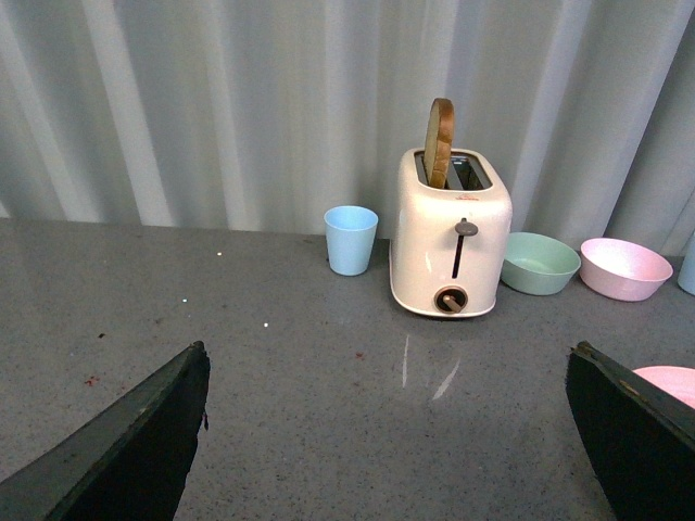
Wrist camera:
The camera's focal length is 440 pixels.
Distance (the pink plate at (677, 380), the toaster at (452, 228)): 10.6 inches
the toaster width across: 5.1 inches
